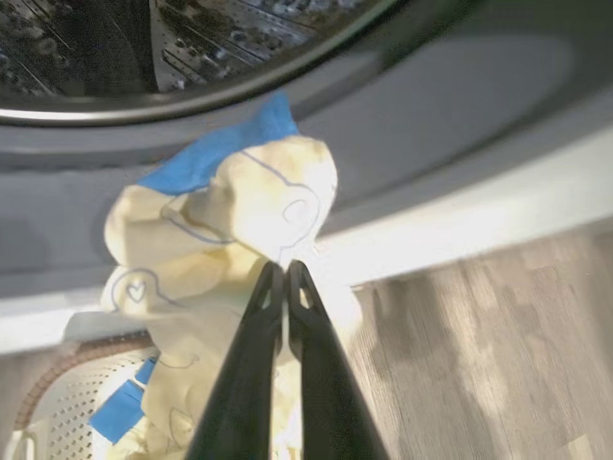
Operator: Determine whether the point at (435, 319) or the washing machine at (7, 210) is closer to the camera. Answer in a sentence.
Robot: Between the point at (435, 319) and the washing machine at (7, 210), the lens is nearest to the washing machine at (7, 210).
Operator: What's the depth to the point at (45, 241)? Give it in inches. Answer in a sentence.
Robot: Along the camera's viewing axis, the point at (45, 241) is 5.2 inches out.
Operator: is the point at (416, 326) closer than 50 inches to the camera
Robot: Yes.
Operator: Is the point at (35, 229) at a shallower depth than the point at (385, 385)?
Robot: Yes.
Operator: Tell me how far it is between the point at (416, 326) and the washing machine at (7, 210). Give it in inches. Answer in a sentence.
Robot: The distance separating the point at (416, 326) and the washing machine at (7, 210) is roughly 23.1 inches.
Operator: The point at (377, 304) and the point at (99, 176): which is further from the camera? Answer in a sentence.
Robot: For the point at (377, 304) versus the point at (99, 176), the deeper object is the point at (377, 304).
